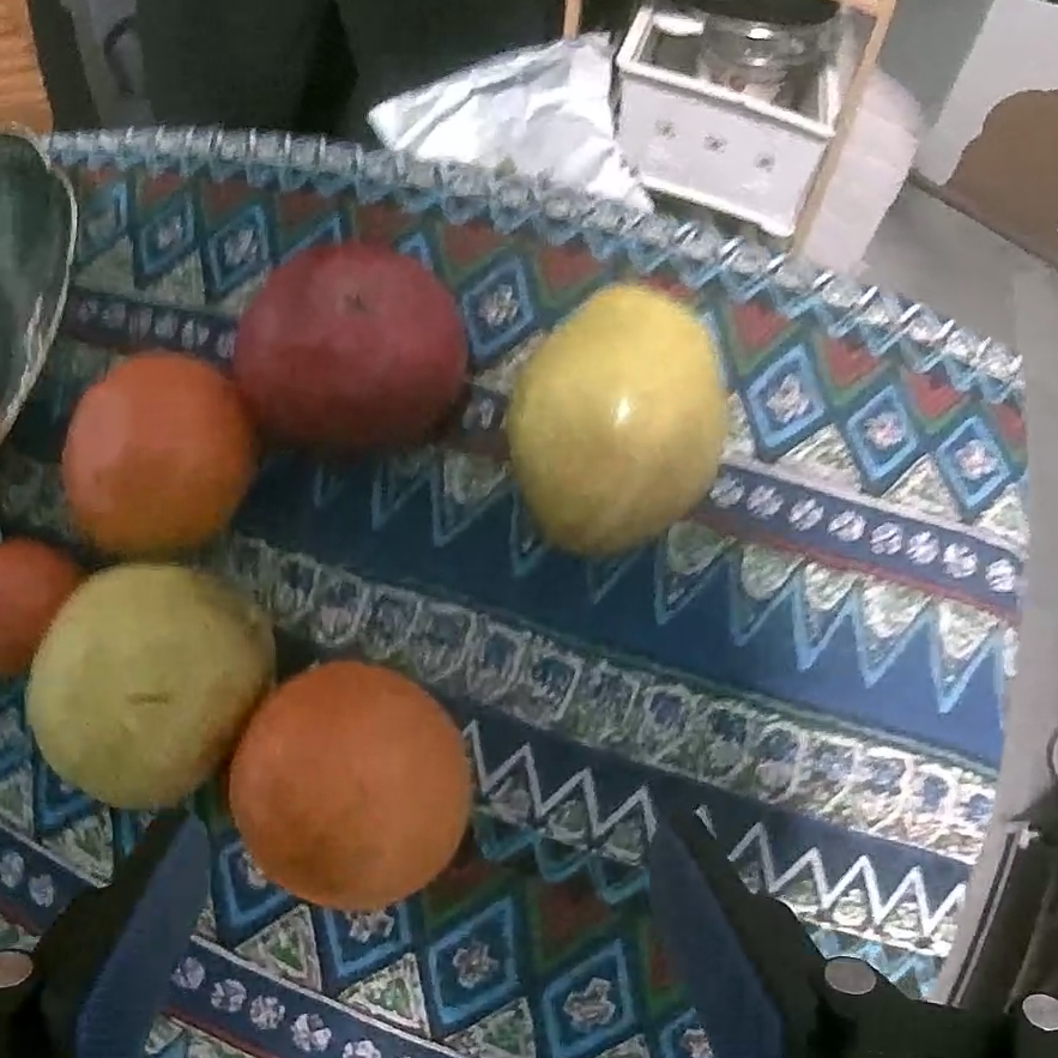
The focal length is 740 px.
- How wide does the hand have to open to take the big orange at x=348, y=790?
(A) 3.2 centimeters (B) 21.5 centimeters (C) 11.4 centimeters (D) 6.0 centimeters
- (D) 6.0 centimeters
